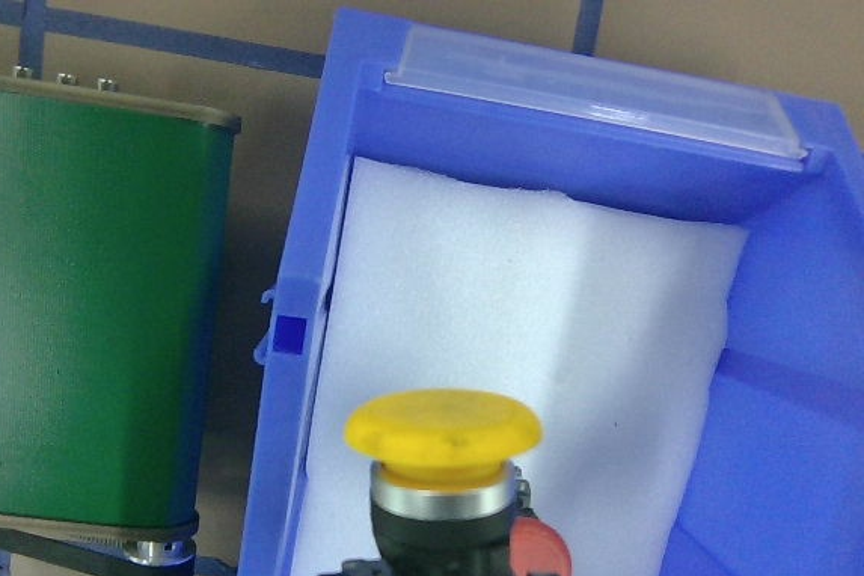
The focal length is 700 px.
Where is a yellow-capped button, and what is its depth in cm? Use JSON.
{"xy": [436, 438], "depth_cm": 14.8}
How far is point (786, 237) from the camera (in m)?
0.28
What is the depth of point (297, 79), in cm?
30.8
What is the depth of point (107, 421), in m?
0.26
